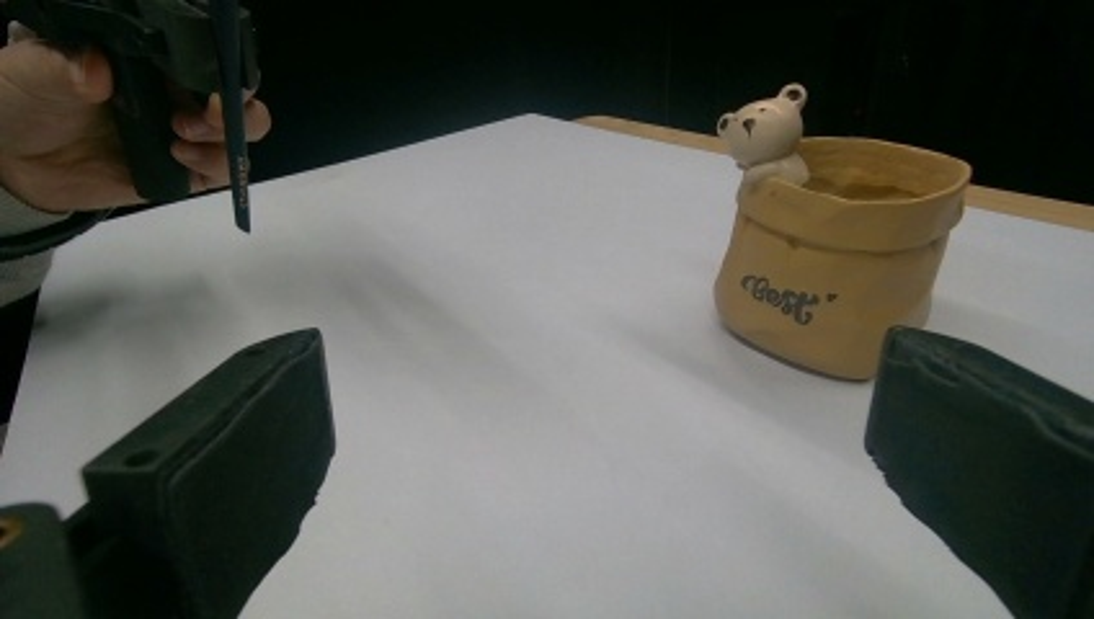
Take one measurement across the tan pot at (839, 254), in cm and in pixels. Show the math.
Actual size ≈ 9.8 cm
Edges: (762, 348), (861, 138)
Size in pixels = √((861 - 762)² + (348 - 138)²) = 232 px
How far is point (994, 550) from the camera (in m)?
0.066
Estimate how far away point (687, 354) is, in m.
0.252
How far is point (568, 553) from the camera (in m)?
0.172
